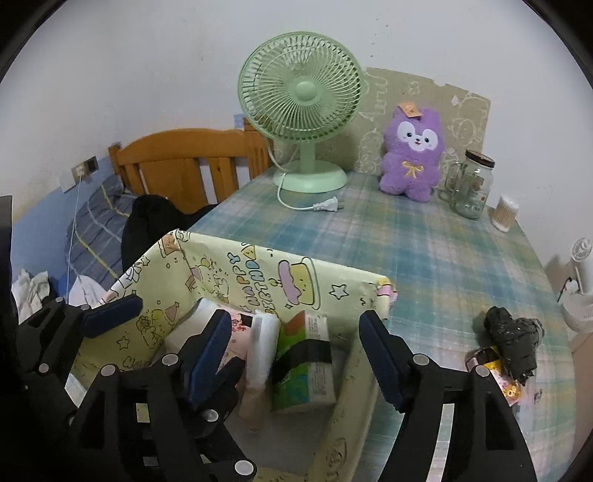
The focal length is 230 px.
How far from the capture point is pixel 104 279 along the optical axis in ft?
1.914

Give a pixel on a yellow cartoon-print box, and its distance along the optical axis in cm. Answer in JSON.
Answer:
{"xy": [230, 274], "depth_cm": 19.0}

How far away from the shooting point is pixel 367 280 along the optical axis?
14.7 centimetres

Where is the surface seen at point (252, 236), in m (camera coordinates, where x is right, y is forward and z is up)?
(-0.065, 0.347, 0.029)

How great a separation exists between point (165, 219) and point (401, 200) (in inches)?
28.18

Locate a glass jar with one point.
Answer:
[473,185]

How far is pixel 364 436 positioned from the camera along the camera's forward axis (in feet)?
0.243

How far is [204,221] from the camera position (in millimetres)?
389

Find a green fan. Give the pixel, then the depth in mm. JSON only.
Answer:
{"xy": [302, 108], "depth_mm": 314}

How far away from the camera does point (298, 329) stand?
16.2 centimetres

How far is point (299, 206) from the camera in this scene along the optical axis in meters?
0.415

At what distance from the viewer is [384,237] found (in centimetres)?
33.8

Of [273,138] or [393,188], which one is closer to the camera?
[273,138]

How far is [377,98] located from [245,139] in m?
0.366

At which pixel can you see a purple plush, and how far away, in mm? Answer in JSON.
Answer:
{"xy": [413, 156], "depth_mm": 386}

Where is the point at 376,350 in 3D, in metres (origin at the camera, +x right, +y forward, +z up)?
(0.035, 0.086, -0.040)

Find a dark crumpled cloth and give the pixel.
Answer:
(515, 341)

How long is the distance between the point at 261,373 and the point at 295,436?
0.064 m

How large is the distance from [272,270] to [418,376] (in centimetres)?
12.7

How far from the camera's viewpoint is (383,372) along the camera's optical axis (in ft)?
0.254

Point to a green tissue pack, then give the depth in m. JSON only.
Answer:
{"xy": [304, 363], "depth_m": 0.140}

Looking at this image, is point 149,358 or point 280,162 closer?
point 149,358

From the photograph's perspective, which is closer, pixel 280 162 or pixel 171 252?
pixel 171 252
